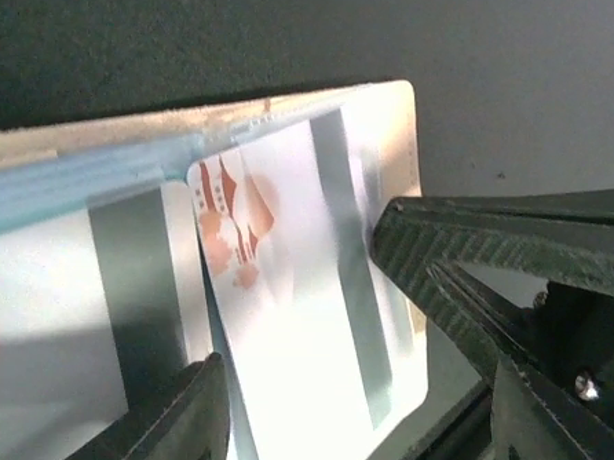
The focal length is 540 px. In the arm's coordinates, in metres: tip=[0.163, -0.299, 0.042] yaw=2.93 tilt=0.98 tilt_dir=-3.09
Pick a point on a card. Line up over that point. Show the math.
Card: at (289, 325)
Where the gripper would land: (256, 348)
Gap right in the picture ~ 0.010 m
Gap up in the picture ~ 0.001 m
Picture right, in the arm's axes = (cos(yaw), sin(yaw)) = (cos(2.93), sin(2.93)) = (-0.978, 0.210)
Picture up, in the arm's axes = (-sin(yaw), cos(yaw)) = (-0.210, -0.978)
Move = gap right * picture right + gap up * picture up = 0.010 * (-0.978, 0.210) + 0.001 * (-0.210, -0.978) = (-0.010, 0.001) m
Target = tip + move = (0.163, -0.299) + (-0.010, 0.001) = (0.153, -0.298) m
Length of the move = sqrt((-0.010)**2 + 0.001**2) = 0.010 m
Lined up to begin with (within 0.02 m)? 0.010 < 0.02, so yes
